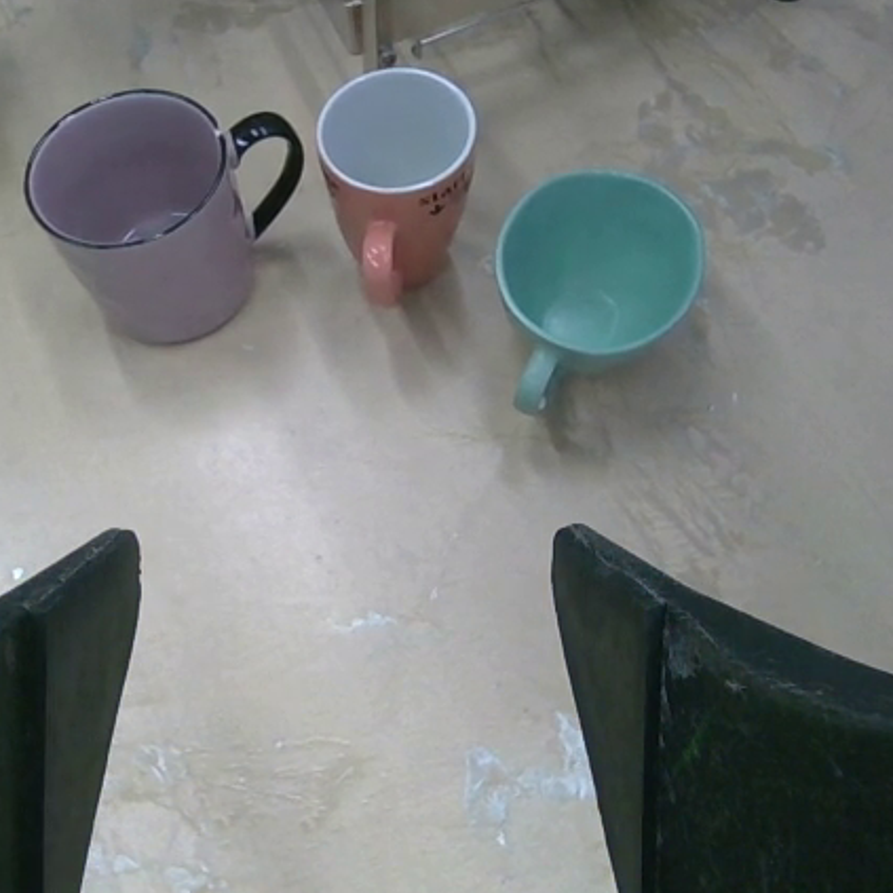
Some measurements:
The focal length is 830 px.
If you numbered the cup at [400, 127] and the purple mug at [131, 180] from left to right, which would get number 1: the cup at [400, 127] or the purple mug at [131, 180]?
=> the purple mug
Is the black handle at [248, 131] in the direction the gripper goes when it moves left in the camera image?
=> yes
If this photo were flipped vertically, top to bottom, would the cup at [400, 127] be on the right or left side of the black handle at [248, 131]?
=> right
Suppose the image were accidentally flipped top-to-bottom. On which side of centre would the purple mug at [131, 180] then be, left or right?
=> left
